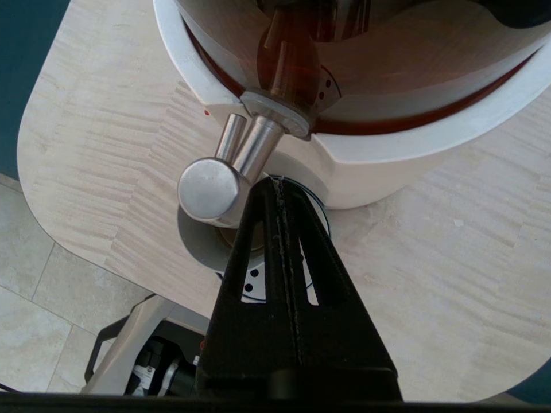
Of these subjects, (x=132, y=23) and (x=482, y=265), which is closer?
(x=482, y=265)

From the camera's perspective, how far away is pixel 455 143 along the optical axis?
0.530 feet

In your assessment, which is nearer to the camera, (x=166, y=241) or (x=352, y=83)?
(x=352, y=83)

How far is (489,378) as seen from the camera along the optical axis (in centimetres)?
36.7

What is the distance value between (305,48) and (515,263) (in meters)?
0.34

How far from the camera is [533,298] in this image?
362 mm

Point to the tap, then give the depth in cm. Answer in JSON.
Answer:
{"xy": [212, 189], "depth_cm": 13.8}

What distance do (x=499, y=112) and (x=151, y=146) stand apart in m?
0.36

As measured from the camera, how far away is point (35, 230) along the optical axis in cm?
123.7

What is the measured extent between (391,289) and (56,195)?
1.333ft

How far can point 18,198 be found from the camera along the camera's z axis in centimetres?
125.7

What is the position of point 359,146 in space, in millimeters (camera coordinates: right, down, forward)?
(36, -26, 164)

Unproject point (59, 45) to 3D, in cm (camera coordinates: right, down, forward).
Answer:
(-28.1, -21.0, 45.2)

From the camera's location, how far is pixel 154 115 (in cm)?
43.0

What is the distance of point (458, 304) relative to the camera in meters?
0.37

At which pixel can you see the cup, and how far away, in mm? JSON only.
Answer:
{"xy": [194, 244], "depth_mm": 255}

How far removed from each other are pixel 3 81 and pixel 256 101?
0.92 meters

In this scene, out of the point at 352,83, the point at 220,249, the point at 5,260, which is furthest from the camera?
the point at 5,260

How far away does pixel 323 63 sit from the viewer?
0.12 metres
